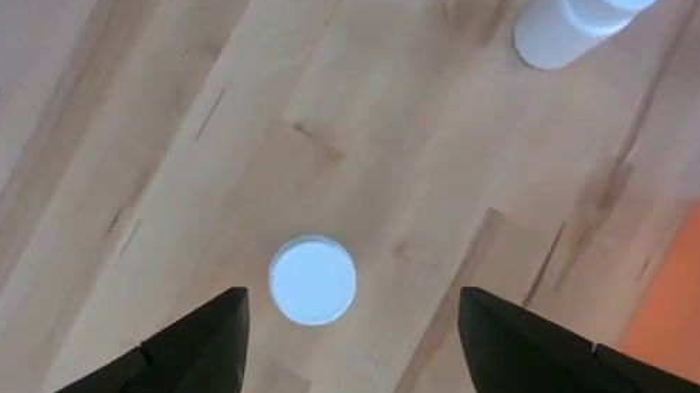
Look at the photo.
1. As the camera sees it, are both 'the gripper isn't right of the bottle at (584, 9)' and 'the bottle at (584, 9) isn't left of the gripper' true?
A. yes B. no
A. yes
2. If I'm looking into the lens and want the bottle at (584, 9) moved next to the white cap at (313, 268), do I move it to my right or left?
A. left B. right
B. right
